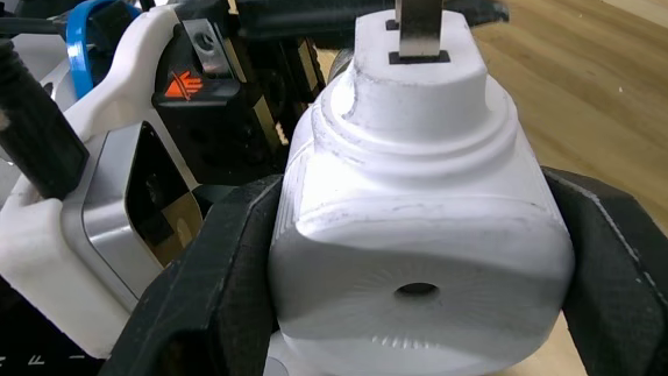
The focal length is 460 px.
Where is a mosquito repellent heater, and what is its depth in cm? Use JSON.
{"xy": [419, 242], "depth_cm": 7.1}
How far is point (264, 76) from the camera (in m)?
0.141
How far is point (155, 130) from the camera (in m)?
0.127
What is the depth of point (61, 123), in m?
0.092
